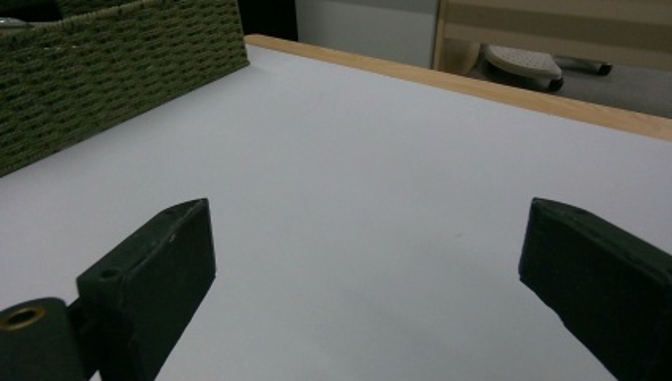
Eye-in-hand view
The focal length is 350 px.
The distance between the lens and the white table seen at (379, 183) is 12.2 in.
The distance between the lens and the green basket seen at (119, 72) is 15.8 in.
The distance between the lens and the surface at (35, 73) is 13.6 in.
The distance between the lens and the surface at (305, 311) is 8.6 in.
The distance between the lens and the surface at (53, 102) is 14.3 in.
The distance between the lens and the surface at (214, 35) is 18.9 in.
